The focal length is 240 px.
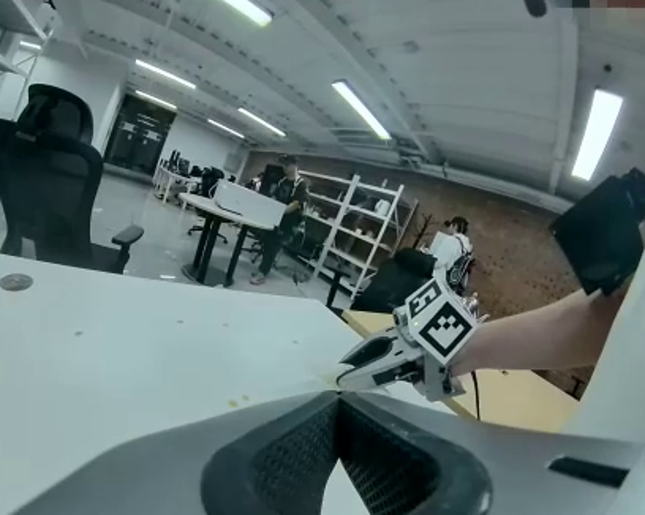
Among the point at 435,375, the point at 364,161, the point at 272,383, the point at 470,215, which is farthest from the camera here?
the point at 364,161

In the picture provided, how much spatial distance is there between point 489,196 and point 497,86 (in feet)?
6.176

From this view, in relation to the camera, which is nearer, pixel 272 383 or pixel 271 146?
pixel 272 383

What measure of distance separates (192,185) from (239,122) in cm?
185.1

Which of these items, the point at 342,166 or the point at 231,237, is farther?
the point at 342,166

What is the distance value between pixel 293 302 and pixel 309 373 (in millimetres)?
286

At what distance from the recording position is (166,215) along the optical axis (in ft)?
13.354

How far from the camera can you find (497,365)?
0.843 feet

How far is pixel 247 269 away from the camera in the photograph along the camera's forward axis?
3.142m

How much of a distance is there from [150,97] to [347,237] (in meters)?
5.613

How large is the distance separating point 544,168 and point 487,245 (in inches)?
52.86

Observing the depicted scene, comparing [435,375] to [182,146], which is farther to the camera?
[182,146]

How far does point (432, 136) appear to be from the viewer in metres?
3.239

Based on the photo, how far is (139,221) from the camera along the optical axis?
10.225 feet

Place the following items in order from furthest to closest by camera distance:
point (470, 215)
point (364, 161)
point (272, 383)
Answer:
point (364, 161) → point (470, 215) → point (272, 383)

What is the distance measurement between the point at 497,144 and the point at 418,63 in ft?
4.931

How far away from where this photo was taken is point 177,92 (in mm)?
4673

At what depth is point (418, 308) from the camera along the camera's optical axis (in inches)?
11.14

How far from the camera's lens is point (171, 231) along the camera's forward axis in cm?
333.6

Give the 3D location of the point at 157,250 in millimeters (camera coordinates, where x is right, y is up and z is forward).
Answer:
(-1926, 111, 2497)

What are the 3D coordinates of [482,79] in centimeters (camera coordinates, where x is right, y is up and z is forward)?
(151.8, 176.2, 176.8)

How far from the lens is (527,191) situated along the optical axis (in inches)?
102.40

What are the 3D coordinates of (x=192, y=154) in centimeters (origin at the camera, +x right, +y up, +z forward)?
(-311.9, 252.2, 518.9)
